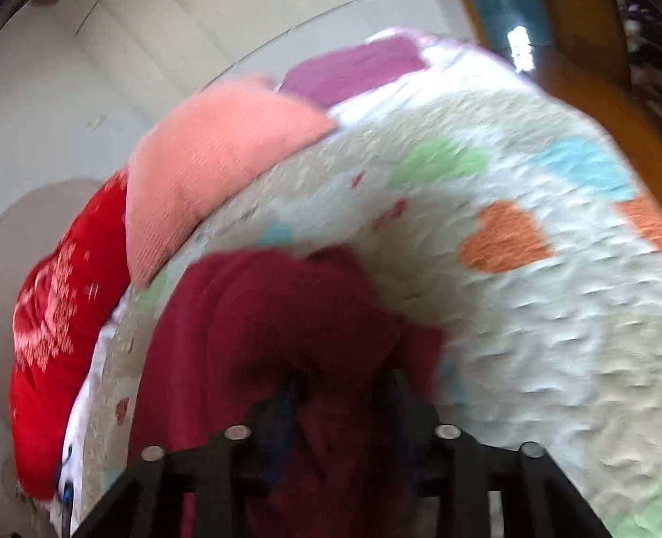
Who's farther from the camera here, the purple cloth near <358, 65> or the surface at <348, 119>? The purple cloth near <358, 65>
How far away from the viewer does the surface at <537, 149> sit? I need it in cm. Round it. About 19 cm
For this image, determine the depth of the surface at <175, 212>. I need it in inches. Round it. About 15 in
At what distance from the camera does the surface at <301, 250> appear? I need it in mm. About 256 mm
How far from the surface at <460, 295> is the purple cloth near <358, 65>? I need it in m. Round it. About 0.56 m
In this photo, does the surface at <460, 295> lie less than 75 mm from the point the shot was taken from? No
